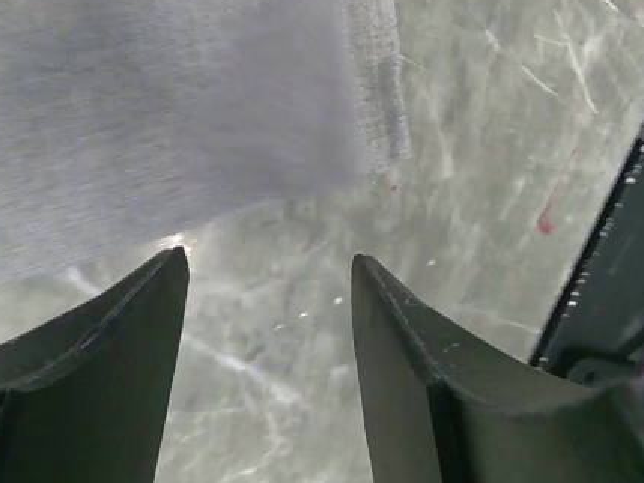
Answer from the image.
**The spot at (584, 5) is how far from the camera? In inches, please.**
9.3 in

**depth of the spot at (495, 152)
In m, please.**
0.247 m

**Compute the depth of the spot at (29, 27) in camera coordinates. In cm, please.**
16.1 cm

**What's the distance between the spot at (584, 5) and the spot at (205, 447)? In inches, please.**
9.3 in

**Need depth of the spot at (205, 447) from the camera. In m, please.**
0.245 m

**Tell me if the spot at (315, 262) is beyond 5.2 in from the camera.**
yes

